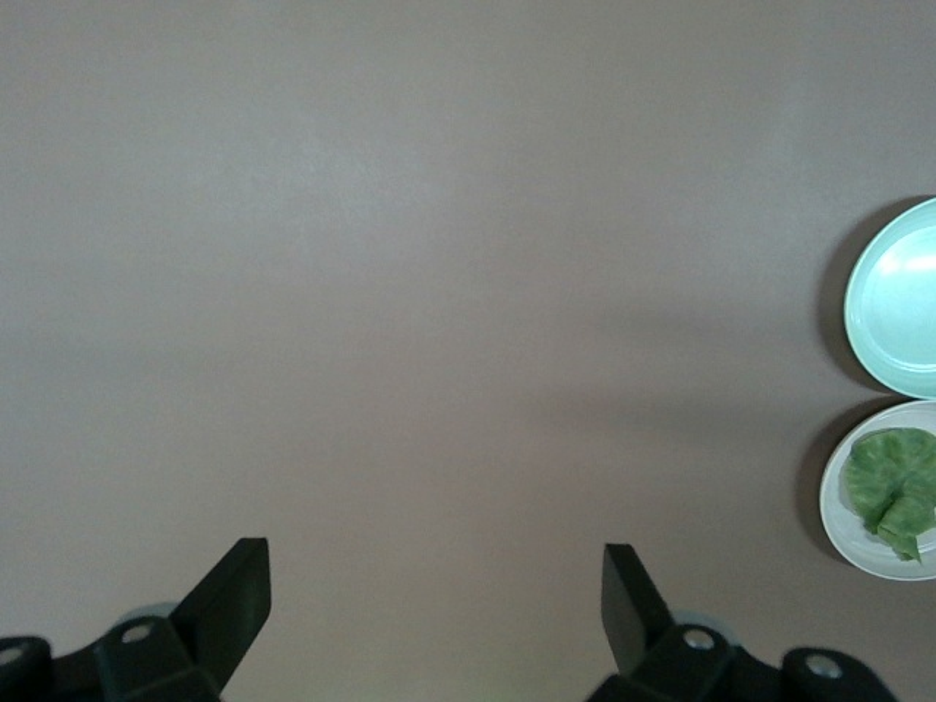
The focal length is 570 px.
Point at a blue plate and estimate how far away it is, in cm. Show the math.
Pixel: (892, 285)
Edge pixels: (889, 224), (889, 386)
Size in the image = 386 - 224 = 162 px
Actual size ≈ 15.9 cm
Distance = focal length × actual size / size in the image = 570 × 15.9 / 162 = 55.9 cm
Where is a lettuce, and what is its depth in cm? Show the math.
Pixel: (892, 461)
Edge pixels: (889, 429), (889, 544)
Size in the image = 544 - 429 = 115 px
Actual size ≈ 12.5 cm
Distance = focal length × actual size / size in the image = 570 × 12.5 / 115 = 62.0 cm
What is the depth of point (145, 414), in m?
0.624
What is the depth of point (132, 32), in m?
0.549
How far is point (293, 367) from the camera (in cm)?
60.6
